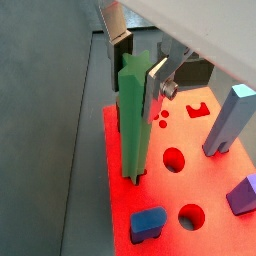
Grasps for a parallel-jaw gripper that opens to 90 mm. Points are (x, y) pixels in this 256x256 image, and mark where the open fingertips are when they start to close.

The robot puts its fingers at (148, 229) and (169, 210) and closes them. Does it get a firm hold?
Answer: No

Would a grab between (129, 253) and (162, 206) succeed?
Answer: Yes

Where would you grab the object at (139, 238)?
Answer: [[142, 207], [150, 250]]

